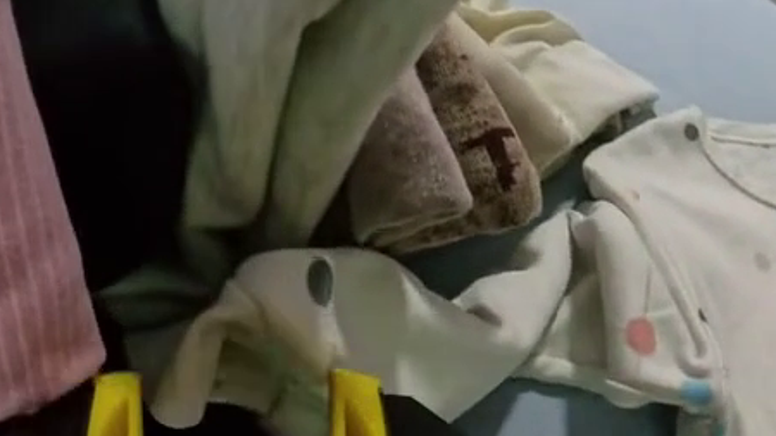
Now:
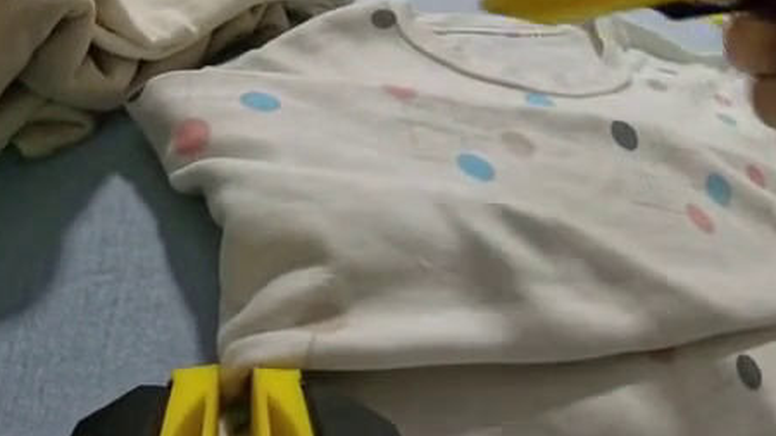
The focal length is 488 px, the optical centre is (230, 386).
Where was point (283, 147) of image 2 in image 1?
[661, 261]
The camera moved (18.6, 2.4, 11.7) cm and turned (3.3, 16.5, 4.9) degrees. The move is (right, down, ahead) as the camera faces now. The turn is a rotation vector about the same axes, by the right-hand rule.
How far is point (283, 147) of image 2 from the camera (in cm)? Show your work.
Same point in image 1: (661, 261)
Lens distortion: too large to triangulate
Estimated depth ≈ 22.3 cm
